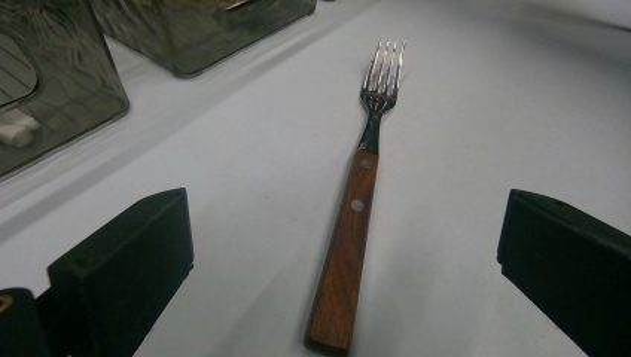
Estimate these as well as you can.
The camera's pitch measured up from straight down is 40 degrees.
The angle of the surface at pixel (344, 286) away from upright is 89 degrees.
